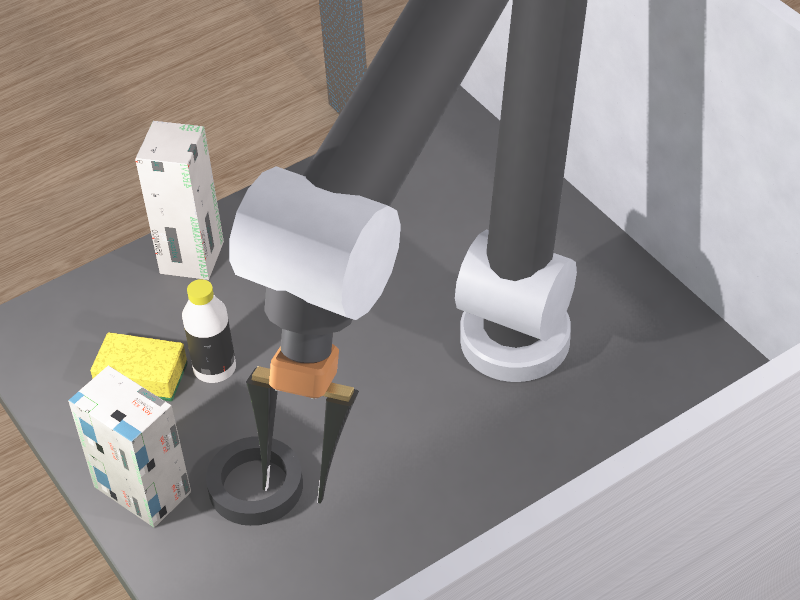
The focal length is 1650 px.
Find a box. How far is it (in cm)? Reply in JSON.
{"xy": [180, 199], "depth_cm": 204.8}
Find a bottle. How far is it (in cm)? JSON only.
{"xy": [208, 334], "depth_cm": 196.7}
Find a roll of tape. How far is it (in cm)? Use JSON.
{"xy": [259, 507], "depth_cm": 187.3}
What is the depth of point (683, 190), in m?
2.01
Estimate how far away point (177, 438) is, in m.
1.84
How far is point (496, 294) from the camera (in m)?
1.94
